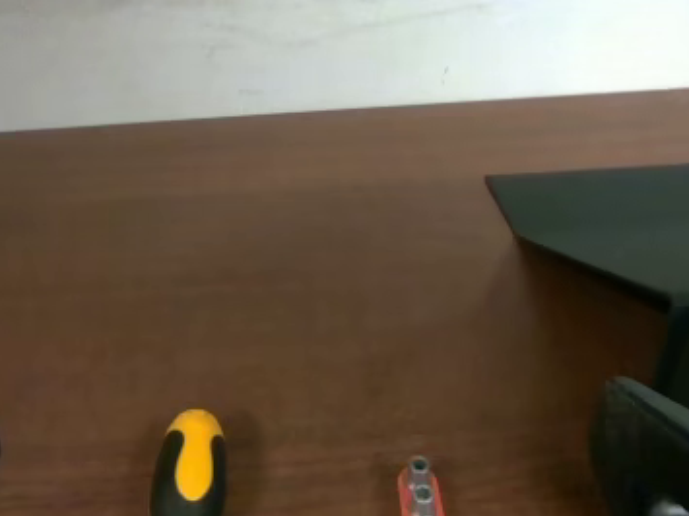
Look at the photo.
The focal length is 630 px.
if the hand moves 1.8 in straight ahead, does it still fall short of the screwdriver at (189, 478)
Yes or no?
Yes.
how far is the screwdriver at (189, 478) off the gripper centerline, left or right?
Left by 1.6 in.
